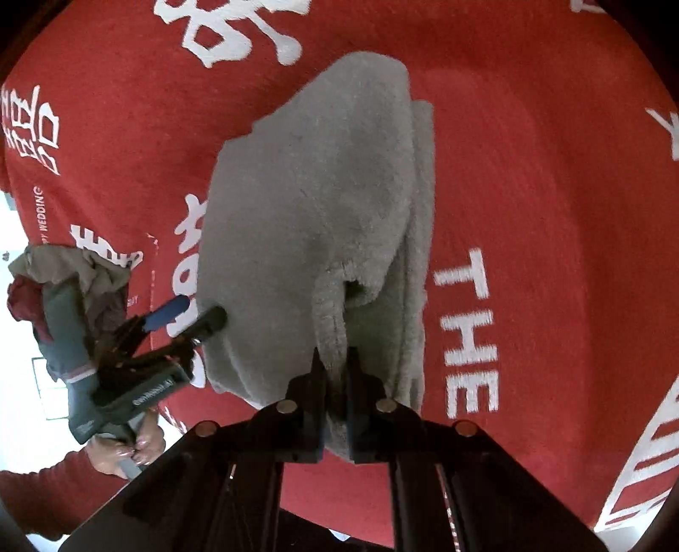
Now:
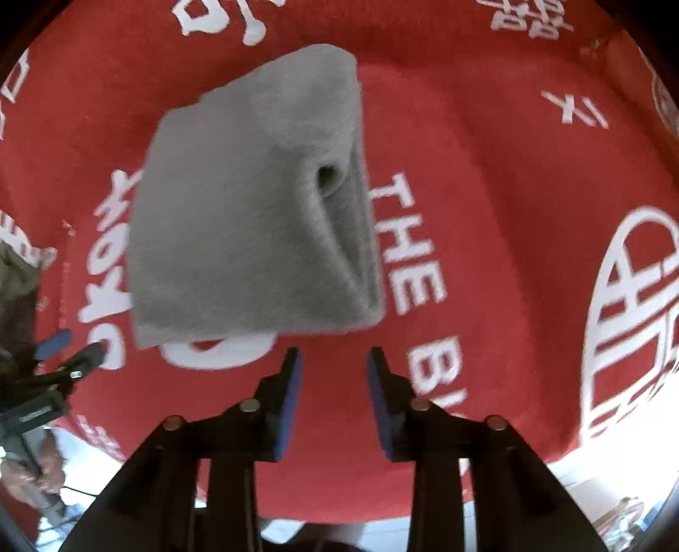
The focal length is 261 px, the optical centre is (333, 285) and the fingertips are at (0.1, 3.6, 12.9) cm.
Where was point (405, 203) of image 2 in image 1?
[480, 293]
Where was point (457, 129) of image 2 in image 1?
[552, 164]
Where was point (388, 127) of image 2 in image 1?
[467, 168]
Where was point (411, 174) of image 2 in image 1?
[491, 246]
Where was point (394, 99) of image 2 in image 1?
[474, 122]
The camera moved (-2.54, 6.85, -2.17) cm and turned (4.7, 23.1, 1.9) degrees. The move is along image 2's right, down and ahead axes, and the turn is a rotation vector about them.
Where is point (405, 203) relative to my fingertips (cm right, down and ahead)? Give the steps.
Same point in image 1: (480, 293)
Lens distortion: large, but it has little effect on this depth
Without the rotation = (480, 293) rotated by (-4.7, -23.1, -1.9) degrees = (363, 310)
Shift in y = 310 - 203 = 107 px
Pixels from centre = 310 - 285 = 25 px
Depth = (focal length × move down - pixels from centre × move ahead) / shift = (261 × 6.85 - 25 × (-2.17)) / 107 = (1787.85 - (-54.25)) / 107 = 1842.1 / 107 = 17.2 cm
Right of the camera ≈ 5.1 cm
Down from the camera ≈ -5.8 cm
From the fingertips = (right, down, depth) - fingertips = (5.1, -5.8, 17.2) - (0.1, 3.6, 12.9) = (5.0, -9.4, 4.3) cm
Would closing now pinch that exact spot? no
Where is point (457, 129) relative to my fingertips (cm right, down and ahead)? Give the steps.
Same point in image 1: (552, 164)
Lens distortion: too large to triangulate
Estimated depth ≈ 17.6 cm
Right of the camera ≈ 10.7 cm
Down from the camera ≈ -13.4 cm
From the fingertips = (right, down, depth) - fingertips = (10.7, -13.4, 17.6) - (0.1, 3.6, 12.9) = (10.6, -17.0, 4.7) cm
Would closing now pinch that exact spot? no
